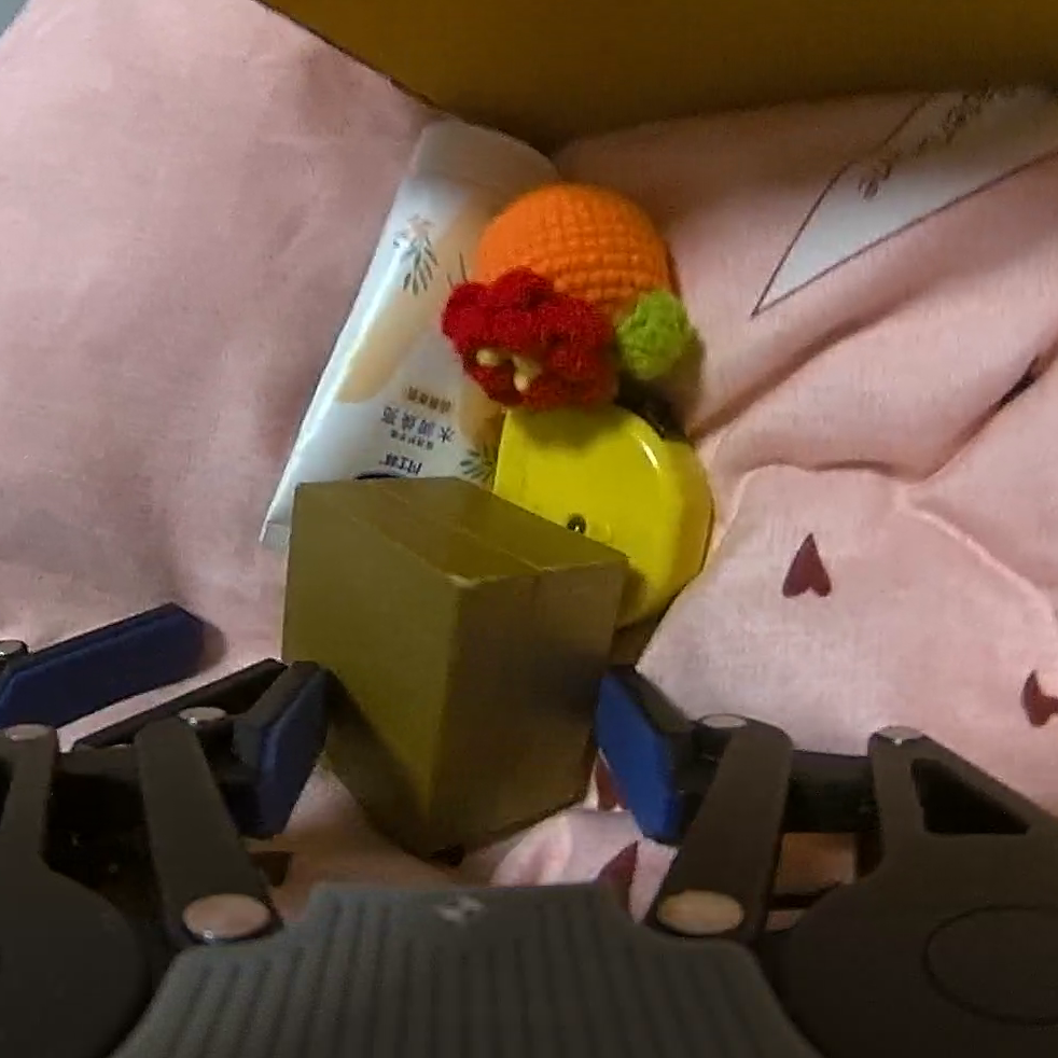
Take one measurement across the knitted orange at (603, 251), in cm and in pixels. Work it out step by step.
Real size: about 3.6 cm
Opposite edges: (492, 221), (670, 270)
Apparent size = sqrt((670 - 492)^2 + (270 - 221)^2) = 185 px
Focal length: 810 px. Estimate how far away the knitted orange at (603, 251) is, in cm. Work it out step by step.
Depth = focal length * real size / apparent size = 810 * 3.6 / 185 = 15.8 cm
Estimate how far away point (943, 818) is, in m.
0.070
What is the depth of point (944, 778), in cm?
7.3
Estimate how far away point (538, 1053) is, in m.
0.041
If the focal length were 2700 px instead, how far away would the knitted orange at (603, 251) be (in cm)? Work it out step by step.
Depth = focal length * real size / apparent size = 2700 * 3.6 / 185 = 52.5 cm
